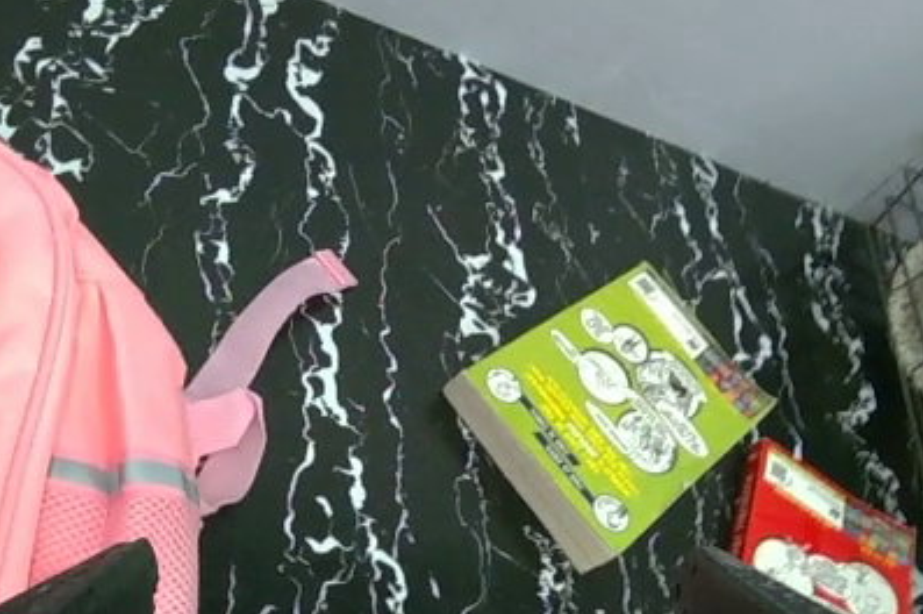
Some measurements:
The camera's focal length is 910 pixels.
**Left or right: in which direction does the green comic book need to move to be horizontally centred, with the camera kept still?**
left

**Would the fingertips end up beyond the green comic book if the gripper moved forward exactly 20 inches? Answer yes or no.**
Yes.

